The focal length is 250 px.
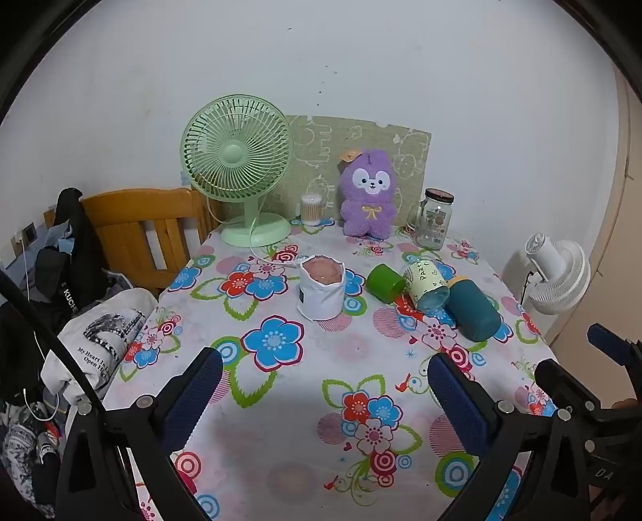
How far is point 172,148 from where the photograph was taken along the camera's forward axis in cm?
52.6

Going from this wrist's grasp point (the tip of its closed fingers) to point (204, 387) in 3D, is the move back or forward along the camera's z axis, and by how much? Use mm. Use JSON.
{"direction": "back", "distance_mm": 42}

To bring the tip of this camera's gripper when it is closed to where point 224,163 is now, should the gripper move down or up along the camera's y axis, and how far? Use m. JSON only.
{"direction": "up", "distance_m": 0.240}

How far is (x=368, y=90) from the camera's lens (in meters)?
0.472

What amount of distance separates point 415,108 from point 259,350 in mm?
653

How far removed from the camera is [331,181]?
2.025 feet

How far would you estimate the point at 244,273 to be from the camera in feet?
1.461

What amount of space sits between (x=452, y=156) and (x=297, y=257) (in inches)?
20.39

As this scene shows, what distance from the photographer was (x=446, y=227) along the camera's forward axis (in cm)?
52.5

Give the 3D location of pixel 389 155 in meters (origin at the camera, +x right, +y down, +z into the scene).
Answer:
(0.174, -0.327, 0.574)

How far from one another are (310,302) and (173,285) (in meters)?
0.273

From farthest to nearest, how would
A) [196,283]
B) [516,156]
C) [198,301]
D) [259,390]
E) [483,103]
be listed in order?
[516,156] > [483,103] > [196,283] > [198,301] > [259,390]

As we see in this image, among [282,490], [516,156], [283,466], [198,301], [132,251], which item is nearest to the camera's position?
[282,490]

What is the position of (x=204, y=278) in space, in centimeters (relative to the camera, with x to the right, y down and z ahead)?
(-22.4, -0.2, 42.5)

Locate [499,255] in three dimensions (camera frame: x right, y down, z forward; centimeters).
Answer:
(64.8, -9.1, 73.9)

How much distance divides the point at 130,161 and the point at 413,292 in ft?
2.795

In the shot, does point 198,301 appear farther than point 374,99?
No

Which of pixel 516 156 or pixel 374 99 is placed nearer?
pixel 374 99

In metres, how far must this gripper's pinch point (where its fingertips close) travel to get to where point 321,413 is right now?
0.156

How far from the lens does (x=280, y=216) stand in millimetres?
625

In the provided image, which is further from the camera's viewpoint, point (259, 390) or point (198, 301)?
point (198, 301)

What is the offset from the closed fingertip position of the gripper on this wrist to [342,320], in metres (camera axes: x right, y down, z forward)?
(0.028, 0.025, 0.229)

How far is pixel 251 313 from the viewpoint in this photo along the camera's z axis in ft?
1.184

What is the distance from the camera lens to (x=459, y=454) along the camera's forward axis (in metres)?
0.189

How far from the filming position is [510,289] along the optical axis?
0.829 m

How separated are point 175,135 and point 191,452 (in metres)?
0.719

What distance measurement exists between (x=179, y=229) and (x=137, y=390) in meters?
0.553
